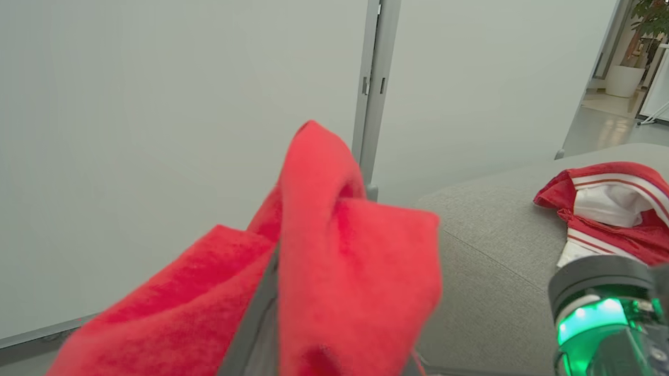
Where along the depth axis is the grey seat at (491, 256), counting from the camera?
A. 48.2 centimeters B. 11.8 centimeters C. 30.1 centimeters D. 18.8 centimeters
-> A
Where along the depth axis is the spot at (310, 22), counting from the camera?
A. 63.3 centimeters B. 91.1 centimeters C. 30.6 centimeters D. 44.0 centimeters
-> A
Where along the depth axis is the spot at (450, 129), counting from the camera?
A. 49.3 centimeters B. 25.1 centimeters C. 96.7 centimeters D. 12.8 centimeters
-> C
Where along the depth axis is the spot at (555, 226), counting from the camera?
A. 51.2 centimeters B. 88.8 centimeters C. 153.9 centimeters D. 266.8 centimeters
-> A
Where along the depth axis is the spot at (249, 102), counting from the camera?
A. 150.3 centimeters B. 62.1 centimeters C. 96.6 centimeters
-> B
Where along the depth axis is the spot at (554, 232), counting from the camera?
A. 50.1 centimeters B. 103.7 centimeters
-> A
